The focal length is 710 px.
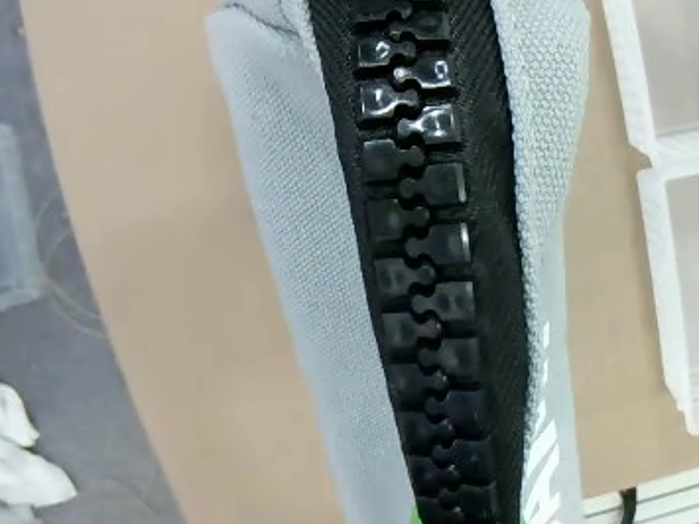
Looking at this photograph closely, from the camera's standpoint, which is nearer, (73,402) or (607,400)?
(607,400)

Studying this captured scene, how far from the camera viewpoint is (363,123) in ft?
0.294

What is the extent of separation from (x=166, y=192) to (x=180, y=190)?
0.036 ft

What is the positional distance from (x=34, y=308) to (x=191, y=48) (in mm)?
1172

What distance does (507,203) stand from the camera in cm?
9.2

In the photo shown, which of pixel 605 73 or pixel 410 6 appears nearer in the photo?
pixel 410 6

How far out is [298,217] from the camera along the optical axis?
14.9cm

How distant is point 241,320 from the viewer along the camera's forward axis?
561 millimetres

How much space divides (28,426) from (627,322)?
1459 millimetres

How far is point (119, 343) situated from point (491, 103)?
527 mm

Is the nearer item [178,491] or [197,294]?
[197,294]

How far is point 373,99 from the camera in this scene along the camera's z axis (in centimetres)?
8.9

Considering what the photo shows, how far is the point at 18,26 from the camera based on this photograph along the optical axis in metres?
1.321

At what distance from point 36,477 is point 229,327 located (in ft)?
4.279

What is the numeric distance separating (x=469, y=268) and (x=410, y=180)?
13 mm

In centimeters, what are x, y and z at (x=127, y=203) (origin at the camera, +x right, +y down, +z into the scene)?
(-17.3, -4.6, 53.8)

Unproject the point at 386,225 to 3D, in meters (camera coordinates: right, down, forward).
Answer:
(0.005, -0.005, 0.090)

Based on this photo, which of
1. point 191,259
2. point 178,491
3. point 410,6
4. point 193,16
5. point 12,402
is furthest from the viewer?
point 12,402

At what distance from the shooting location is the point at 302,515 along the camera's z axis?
609mm

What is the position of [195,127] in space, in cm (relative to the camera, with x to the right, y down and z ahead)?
(-11.6, -10.1, 52.2)

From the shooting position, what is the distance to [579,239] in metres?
0.538

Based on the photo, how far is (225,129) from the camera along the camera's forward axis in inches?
20.56

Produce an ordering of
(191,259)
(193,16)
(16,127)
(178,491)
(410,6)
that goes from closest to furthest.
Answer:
(410,6), (193,16), (191,259), (178,491), (16,127)
